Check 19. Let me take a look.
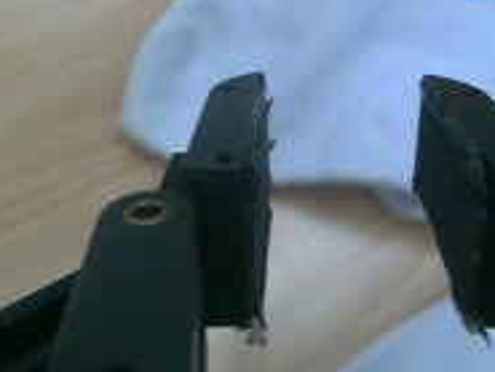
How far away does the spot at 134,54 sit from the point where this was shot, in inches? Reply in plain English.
Close to 7.9 inches.
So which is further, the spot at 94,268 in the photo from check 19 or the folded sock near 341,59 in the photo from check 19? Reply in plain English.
The folded sock near 341,59 in the photo from check 19, I'd say.
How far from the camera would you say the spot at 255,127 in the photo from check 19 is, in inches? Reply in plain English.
About 3.7 inches from the camera.
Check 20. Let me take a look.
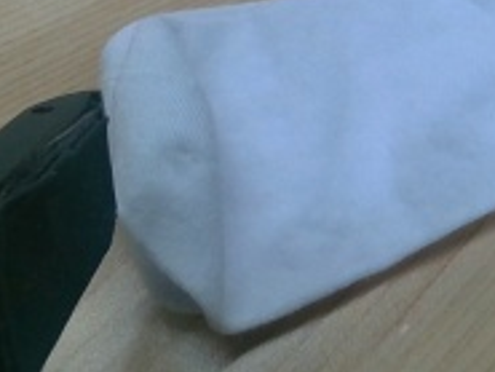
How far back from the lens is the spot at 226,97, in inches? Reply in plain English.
It's roughly 5.8 inches from the lens.
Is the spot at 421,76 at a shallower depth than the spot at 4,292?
no
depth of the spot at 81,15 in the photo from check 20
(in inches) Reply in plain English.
That's 6.8 inches.
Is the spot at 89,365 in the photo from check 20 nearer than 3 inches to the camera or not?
no
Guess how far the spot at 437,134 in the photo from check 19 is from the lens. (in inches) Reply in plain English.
Close to 3.8 inches.
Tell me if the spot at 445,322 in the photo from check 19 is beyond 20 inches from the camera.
no
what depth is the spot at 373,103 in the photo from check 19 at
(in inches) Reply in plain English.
The spot at 373,103 in the photo from check 19 sits about 6.8 inches away.
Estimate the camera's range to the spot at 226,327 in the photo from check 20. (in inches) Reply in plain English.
I'd estimate 4.7 inches.
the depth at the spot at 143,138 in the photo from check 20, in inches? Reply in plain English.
4.7 inches or so.
